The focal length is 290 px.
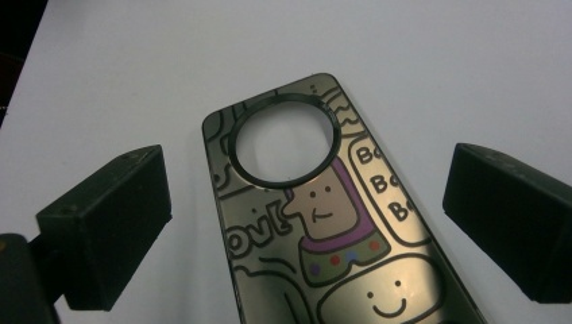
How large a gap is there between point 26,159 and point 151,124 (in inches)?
3.37

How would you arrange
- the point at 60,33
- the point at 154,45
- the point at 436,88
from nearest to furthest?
the point at 436,88 < the point at 154,45 < the point at 60,33

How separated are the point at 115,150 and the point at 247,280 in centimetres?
12.0

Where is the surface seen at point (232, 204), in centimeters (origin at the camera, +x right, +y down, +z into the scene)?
(-2.3, 1.9, 13.0)

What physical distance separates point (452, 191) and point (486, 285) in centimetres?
4.7

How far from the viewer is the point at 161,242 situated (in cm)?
13.9

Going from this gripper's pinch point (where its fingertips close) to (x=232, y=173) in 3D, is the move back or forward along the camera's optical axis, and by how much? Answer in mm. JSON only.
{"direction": "forward", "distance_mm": 26}

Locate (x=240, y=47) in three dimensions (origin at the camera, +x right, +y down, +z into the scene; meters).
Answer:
(-0.031, -0.080, 0.205)

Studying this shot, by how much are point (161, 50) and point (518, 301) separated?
25.1 cm

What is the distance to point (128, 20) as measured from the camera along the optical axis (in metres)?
0.25

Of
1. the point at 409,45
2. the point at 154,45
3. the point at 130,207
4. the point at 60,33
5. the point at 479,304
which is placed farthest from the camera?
the point at 60,33

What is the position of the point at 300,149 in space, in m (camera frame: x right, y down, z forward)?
(0.008, -0.007, 0.152)

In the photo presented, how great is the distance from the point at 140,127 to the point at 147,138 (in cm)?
1.2

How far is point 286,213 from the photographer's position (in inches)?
4.85

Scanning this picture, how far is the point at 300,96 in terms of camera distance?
0.15 metres

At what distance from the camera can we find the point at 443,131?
0.14 meters

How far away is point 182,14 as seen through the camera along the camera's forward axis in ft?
0.80

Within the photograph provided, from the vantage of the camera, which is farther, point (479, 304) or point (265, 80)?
point (265, 80)

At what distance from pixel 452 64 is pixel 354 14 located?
76 millimetres

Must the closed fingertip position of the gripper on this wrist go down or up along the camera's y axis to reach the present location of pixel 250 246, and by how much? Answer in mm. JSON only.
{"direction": "down", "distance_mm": 28}

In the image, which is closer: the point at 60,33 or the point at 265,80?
the point at 265,80

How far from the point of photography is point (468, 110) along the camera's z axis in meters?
0.15

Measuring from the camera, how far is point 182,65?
20.7 cm

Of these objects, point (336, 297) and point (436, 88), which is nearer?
point (336, 297)

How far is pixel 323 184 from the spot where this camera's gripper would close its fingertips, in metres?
0.02

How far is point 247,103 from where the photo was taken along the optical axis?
160 millimetres

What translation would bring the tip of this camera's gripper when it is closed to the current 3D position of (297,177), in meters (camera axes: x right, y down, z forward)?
(-0.003, 0.001, 0.032)
